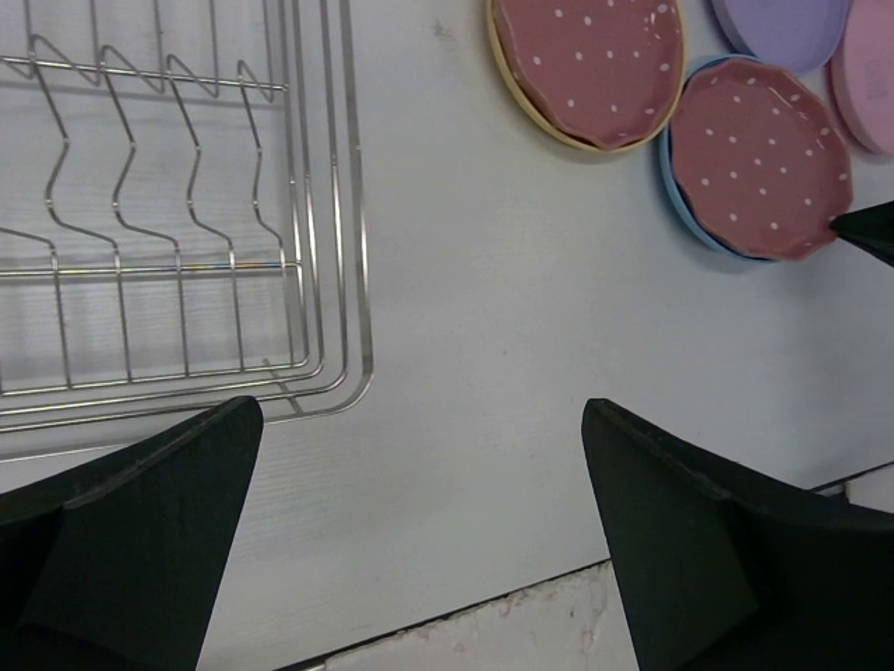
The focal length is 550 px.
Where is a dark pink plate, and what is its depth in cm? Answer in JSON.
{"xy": [761, 161], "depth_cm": 51.0}
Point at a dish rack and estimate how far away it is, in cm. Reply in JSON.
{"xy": [185, 234], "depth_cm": 33.3}
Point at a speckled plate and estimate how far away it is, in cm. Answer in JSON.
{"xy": [591, 69], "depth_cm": 42.9}
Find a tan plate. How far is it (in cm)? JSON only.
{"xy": [500, 59], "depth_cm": 40.3}
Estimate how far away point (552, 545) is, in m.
0.453
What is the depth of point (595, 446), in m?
0.137
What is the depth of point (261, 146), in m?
0.351
